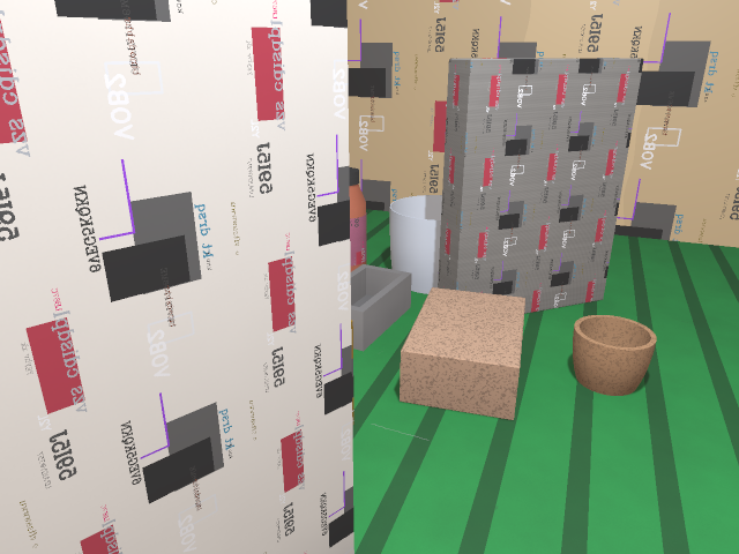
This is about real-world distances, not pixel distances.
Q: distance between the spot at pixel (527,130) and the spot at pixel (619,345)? About 18.0 cm.
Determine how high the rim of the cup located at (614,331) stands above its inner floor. About 3.5 cm.
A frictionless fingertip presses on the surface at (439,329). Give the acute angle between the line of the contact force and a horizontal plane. About 90°.
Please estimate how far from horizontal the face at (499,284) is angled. About 90°.
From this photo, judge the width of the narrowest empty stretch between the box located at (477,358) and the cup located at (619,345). About 3.5 cm.
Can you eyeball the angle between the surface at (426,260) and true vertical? About 3°.
